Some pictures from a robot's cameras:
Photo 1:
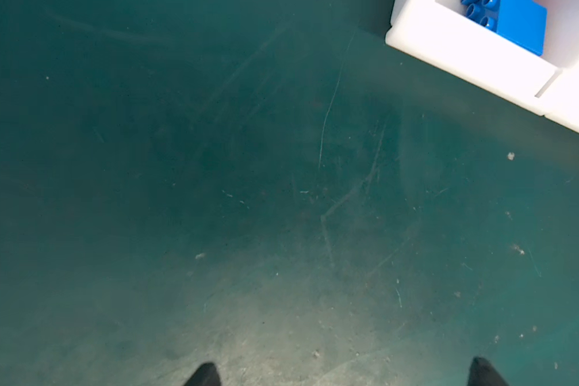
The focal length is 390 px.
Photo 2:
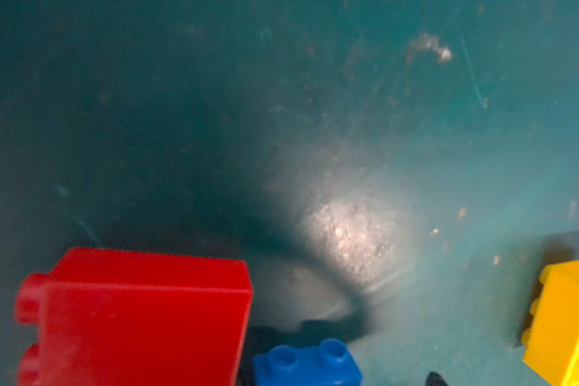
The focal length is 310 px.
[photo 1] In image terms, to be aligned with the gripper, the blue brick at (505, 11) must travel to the left.
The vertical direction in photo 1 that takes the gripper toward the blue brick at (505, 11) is up.
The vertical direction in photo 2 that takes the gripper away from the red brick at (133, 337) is down.
